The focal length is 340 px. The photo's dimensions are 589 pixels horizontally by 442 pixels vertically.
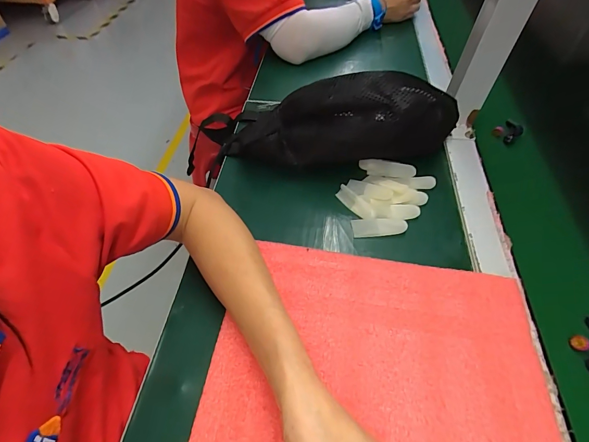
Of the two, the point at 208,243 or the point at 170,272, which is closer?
the point at 208,243

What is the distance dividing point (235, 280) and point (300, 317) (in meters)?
0.07

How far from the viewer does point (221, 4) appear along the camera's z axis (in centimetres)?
68.4

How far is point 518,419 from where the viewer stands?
266 millimetres

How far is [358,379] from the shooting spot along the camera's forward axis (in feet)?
0.92

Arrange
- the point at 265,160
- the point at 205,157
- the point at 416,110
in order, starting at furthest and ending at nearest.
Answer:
the point at 205,157 > the point at 265,160 > the point at 416,110

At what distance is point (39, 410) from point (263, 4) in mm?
655

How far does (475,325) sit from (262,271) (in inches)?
7.62

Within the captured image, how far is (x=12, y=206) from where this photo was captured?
0.628 feet

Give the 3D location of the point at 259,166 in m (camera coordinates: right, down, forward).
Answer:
(-0.049, -0.074, 0.455)

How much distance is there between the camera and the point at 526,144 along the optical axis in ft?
1.60

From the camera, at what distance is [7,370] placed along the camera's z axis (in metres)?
0.18

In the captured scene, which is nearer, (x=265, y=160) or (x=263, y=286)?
(x=263, y=286)

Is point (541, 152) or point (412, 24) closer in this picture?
point (541, 152)

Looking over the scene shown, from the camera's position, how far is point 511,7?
1.228 ft

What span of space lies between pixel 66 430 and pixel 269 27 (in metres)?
0.63

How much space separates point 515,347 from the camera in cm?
30.0

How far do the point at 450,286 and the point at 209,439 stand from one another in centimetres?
25.0

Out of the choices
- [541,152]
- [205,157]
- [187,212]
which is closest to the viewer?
[187,212]

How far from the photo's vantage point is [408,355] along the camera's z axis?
295 millimetres

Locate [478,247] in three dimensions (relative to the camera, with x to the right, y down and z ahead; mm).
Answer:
(193, 28, 376)

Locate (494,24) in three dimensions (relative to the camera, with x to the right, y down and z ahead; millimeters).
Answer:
(220, -217, 395)

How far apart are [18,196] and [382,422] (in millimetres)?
296
